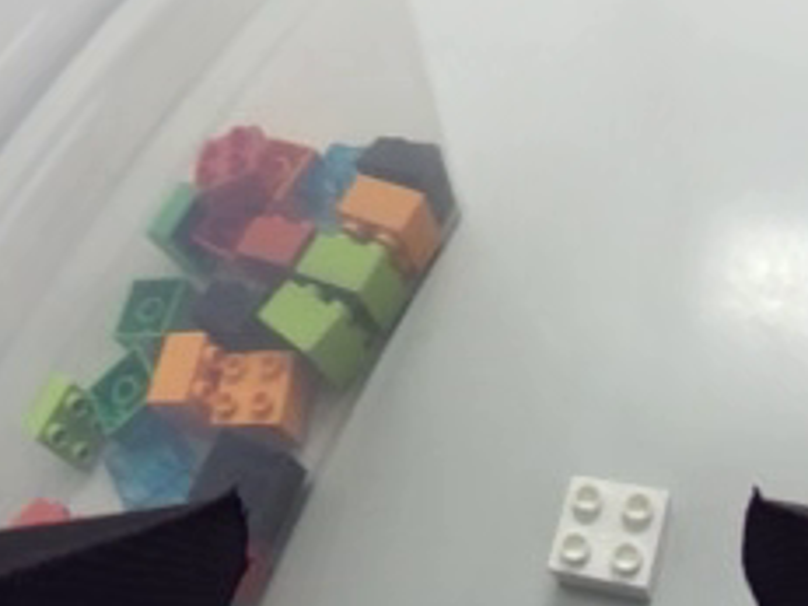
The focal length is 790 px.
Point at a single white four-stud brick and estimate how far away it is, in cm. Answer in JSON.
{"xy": [610, 530], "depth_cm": 23.3}
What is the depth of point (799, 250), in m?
0.289
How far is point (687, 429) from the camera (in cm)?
26.4
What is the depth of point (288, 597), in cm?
26.7
